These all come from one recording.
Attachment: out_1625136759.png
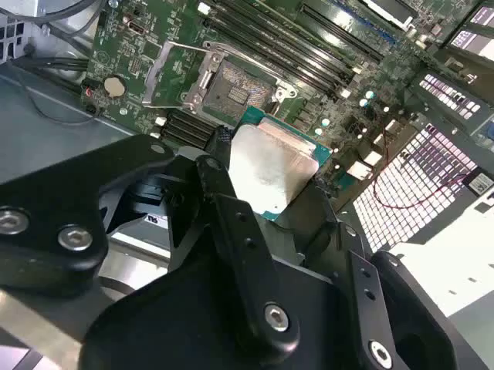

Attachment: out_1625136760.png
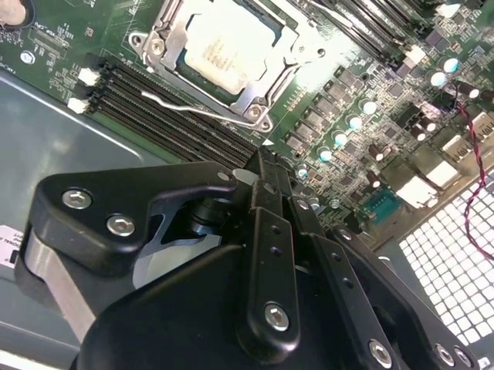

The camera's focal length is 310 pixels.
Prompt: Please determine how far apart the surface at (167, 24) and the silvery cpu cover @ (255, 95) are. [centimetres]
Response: ~6.3 cm

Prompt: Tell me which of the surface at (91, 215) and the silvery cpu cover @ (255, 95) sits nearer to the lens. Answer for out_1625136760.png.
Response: the surface at (91, 215)

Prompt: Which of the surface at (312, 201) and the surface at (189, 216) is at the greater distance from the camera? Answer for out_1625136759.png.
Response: the surface at (312, 201)

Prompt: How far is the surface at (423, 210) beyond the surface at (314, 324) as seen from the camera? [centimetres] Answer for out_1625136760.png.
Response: ~13.2 cm

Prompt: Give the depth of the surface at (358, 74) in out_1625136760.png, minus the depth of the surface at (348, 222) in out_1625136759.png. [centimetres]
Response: -14.2 cm

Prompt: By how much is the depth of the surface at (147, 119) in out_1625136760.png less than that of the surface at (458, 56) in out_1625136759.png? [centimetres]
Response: 3.6 cm

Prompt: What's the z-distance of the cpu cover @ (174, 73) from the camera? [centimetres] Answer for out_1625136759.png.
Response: ~29.9 cm

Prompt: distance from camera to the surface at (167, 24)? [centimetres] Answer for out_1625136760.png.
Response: ~16.9 cm

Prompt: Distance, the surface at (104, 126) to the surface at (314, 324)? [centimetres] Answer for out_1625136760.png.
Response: ~18.9 cm

